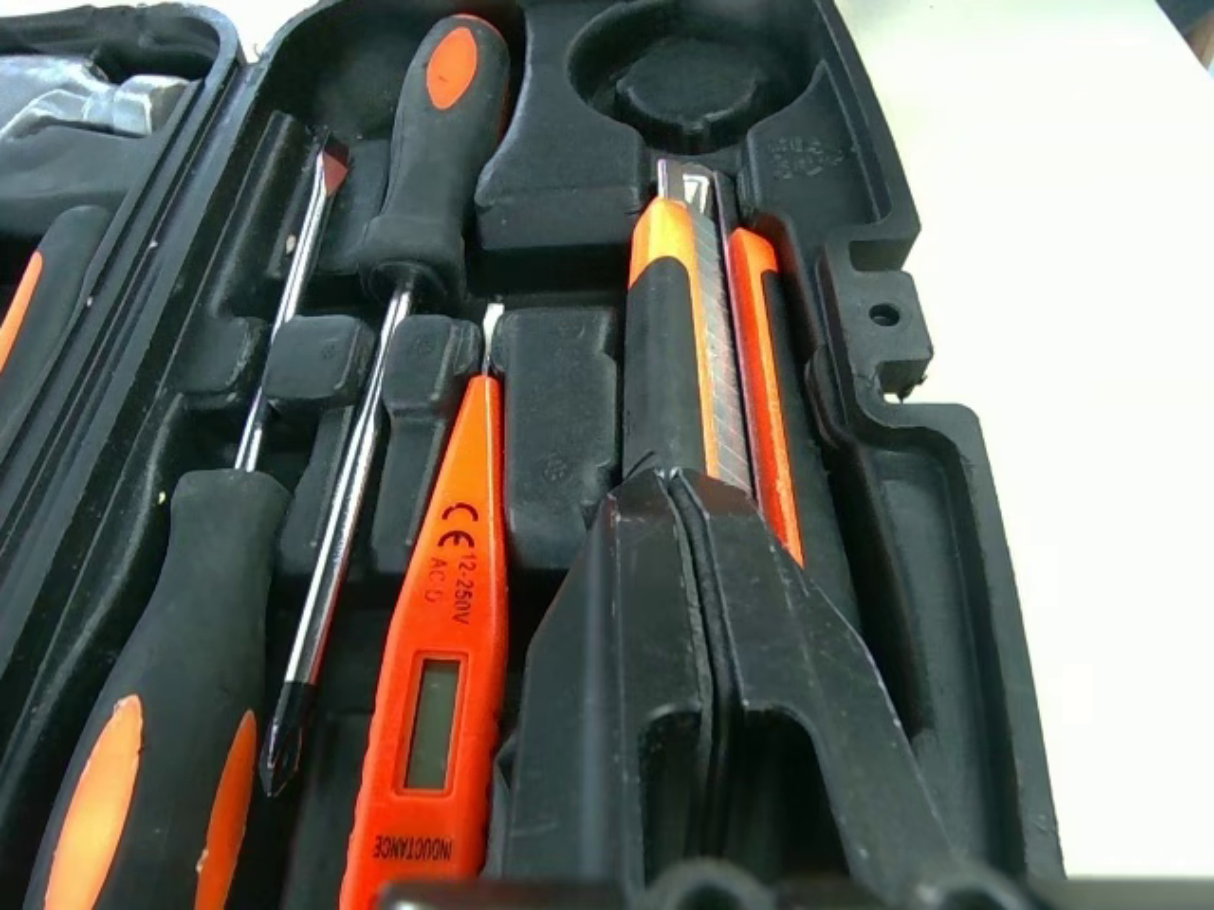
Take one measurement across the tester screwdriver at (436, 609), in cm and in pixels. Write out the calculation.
True size ≈ 1.7 cm
Edges: (397, 603), (507, 620)
Size in pixels = √((507 − 397)² + (620 − 603)²) = 111 px
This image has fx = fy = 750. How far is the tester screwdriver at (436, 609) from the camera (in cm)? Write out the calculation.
Distance from the camera = focal length × true size / size in pixels = 750 × 1.7 / 111 = 11.5 cm
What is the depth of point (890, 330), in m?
0.12
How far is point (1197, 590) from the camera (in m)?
0.13
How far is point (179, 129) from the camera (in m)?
0.17
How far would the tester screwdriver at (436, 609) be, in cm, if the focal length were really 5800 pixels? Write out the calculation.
Distance from the camera = focal length × true size / size in pixels = 5800 × 1.7 / 111 = 88.8 cm
